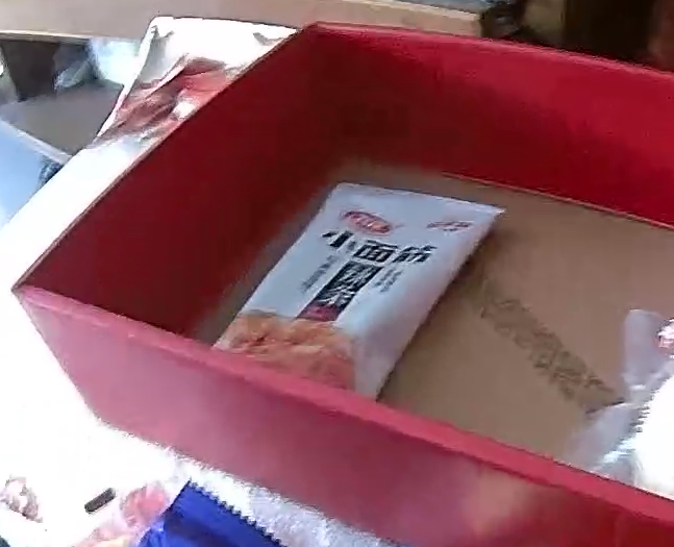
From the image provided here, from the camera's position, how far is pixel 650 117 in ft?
0.927

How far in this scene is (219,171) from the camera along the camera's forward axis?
0.319m

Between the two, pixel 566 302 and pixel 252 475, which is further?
pixel 566 302

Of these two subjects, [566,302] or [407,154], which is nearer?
[566,302]

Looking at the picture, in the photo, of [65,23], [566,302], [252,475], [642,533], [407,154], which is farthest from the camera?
[65,23]

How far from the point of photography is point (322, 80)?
0.357 metres

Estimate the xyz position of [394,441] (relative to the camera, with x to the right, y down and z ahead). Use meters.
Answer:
(0.013, 0.039, 0.177)

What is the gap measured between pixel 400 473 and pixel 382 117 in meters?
0.207

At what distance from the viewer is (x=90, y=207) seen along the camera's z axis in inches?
10.61

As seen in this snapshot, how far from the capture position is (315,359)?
0.247 m

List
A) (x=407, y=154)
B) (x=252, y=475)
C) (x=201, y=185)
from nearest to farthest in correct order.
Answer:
1. (x=252, y=475)
2. (x=201, y=185)
3. (x=407, y=154)

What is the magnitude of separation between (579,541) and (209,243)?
203mm

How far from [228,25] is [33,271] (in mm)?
287

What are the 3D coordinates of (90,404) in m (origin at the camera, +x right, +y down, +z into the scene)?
(-0.094, 0.044, 0.281)

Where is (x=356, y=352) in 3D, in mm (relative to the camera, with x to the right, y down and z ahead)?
(6, 25, 251)

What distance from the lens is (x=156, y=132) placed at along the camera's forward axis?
1.445 feet

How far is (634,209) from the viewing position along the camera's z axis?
30.9 cm

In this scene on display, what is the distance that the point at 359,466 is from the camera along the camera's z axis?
0.198 meters

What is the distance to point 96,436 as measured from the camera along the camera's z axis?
0.284 m

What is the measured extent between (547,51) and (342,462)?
18.6cm

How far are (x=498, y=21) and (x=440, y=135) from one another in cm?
8.4

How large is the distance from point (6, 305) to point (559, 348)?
0.259m

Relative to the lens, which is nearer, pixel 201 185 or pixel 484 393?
pixel 484 393
